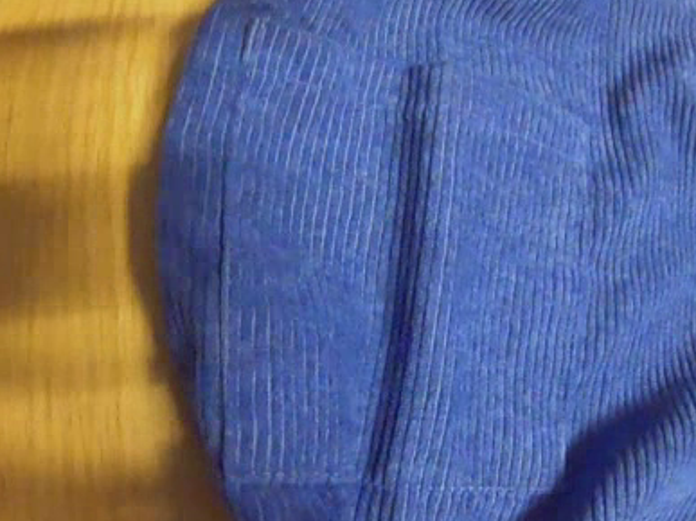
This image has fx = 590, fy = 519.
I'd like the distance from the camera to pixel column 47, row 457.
14 centimetres
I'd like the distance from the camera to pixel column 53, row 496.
13 centimetres
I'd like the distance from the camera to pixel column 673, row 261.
18 centimetres
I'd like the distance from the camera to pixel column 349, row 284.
15 centimetres
